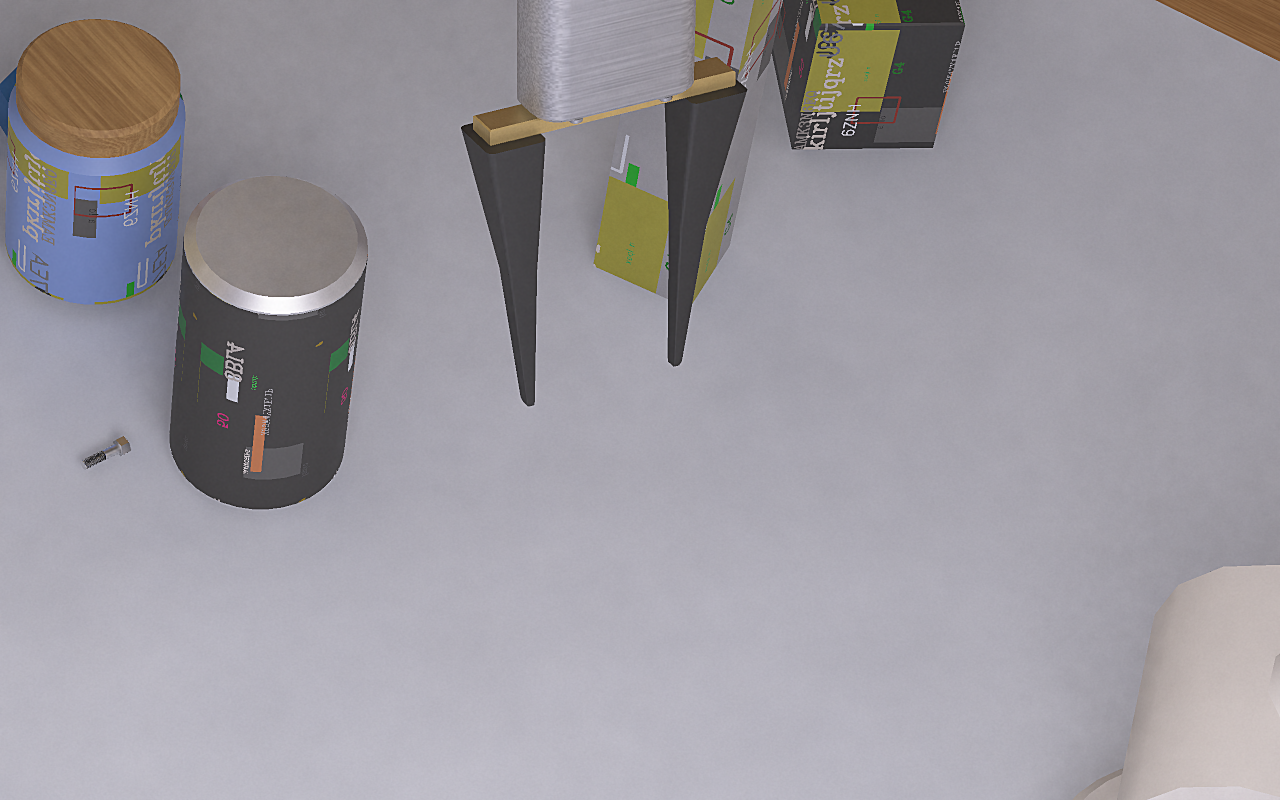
distance camera the jar at 94,162
Answer in feet. Format: JSON
=> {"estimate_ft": 5.3}
Under 8 feet from the camera, pixel 1143,744? Format: JSON
=> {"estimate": true}
Give the depth of the bolt at 107,453 relative to the camera. Answer in feet. Format: JSON
=> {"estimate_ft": 5.4}
